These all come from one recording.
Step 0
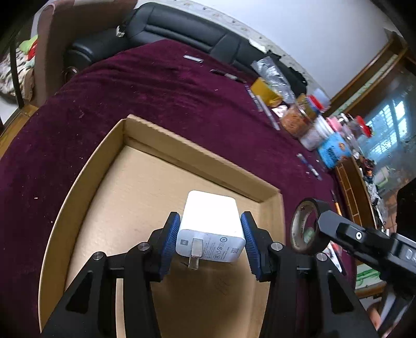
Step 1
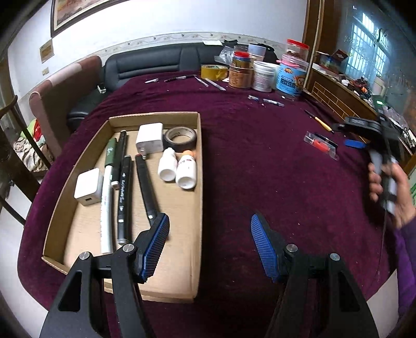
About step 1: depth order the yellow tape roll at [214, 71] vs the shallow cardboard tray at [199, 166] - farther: The yellow tape roll.
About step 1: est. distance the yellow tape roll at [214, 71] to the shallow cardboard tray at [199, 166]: 49.5 cm.
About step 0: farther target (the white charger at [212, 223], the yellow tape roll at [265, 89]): The yellow tape roll.
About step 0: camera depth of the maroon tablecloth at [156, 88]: 22.6 cm.
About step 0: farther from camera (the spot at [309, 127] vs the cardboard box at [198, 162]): The spot at [309, 127].
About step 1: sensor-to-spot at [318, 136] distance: 31.6 cm.
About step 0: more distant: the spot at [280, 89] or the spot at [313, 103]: The spot at [280, 89].
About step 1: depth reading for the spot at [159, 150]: 26.3 cm.
